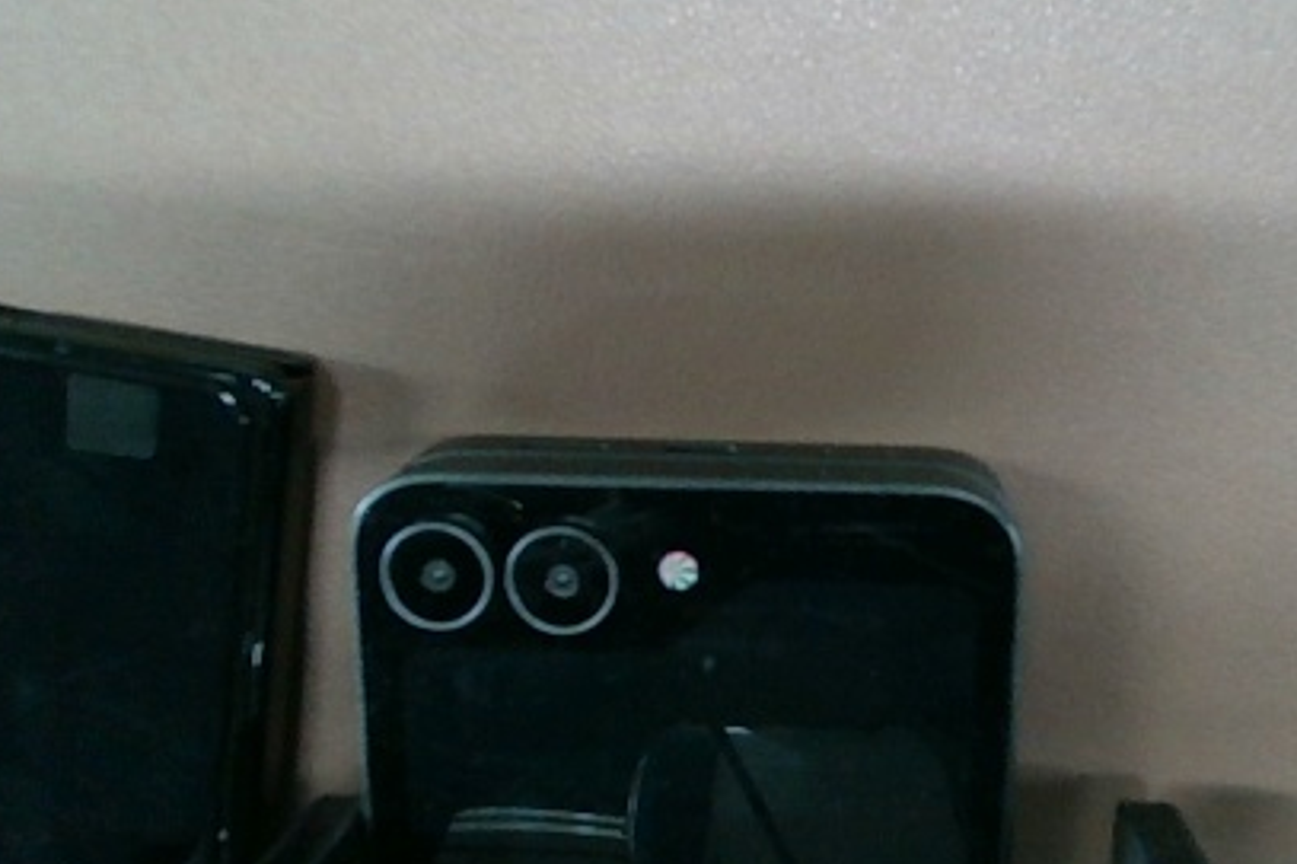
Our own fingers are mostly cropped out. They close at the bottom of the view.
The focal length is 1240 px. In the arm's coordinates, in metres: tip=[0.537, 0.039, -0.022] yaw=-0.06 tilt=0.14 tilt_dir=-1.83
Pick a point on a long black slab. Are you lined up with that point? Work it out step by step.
Long black slab: pixel (23, 667)
Spot straight below the gripper: (751, 828)
Offset right in the picture ≈ -0.079 m
Offset up in the picture ≈ 0.035 m
Picture right, in the arm's axes = (cos(yaw), sin(yaw)) = (cos(-0.06), sin(-0.06)) = (0.998, -0.060)
Picture up, in the arm's axes = (-sin(yaw), cos(yaw)) = (0.060, 0.998)
Move = offset right × picture right + offset up × picture up = -0.079 × (0.998, -0.060) + 0.035 × (0.060, 0.998) = (-0.077, 0.040) m
Target = tip + move = (0.537, 0.039) + (-0.077, 0.040) = (0.460, 0.079) m
Length of the move = √((-0.077)² + 0.040²) = 0.087 m
Lined up (within 0.02 m)? 0.087 ≥ 0.02, so no
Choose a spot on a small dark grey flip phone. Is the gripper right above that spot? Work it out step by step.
Small dark grey flip phone: pixel (693, 795)
Spot straight below the gripper: (751, 828)
Offset right in the picture ≈ -0.002 m
Offset up in the picture ≈ 0.025 m
Picture right, in the arm's axes = (cos(yaw), sin(yaw)) = (cos(-0.06), sin(-0.06)) = (0.998, -0.060)
Picture up, in the arm's axes = (-sin(yaw), cos(yaw)) = (0.060, 0.998)
Move = offset right × picture right + offset up × picture up = -0.002 × (0.998, -0.060) + 0.025 × (0.060, 0.998) = (0.000, 0.025) m
Target = tip + move = (0.537, 0.039) + (0.000, 0.025) = (0.537, 0.064) m
Length of the move = √(0.000² + 0.025²) = 0.025 m
Lined up (within 0.02 m)? 0.025 ≥ 0.02, so no
